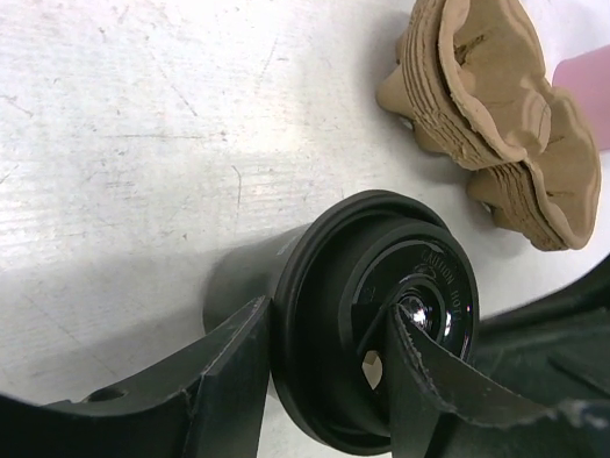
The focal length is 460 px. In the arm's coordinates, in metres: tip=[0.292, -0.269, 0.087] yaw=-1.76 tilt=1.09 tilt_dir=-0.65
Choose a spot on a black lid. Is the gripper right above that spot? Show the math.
Black lid: pixel (373, 313)
Where the gripper would land: (326, 312)
Gap right in the image ≈ 0.004 m
Gap up in the image ≈ 0.001 m
Image right, in the arm's axes = (cos(yaw), sin(yaw)) = (cos(-1.76), sin(-1.76)) = (-0.188, -0.982)
Image up, in the arm's axes = (-sin(yaw), cos(yaw)) = (0.982, -0.188)
Move = gap right × image right + gap up × image up = 0.004 × (-0.188, -0.982) + 0.001 × (0.982, -0.188) = (0.000, -0.004) m
Target = tip + move = (0.292, -0.269) + (0.000, -0.004) = (0.292, -0.273) m
Length of the move = √(0.000² + (-0.004)²) = 0.004 m
Lined up (within 0.02 m)? 0.004 < 0.02, so yes
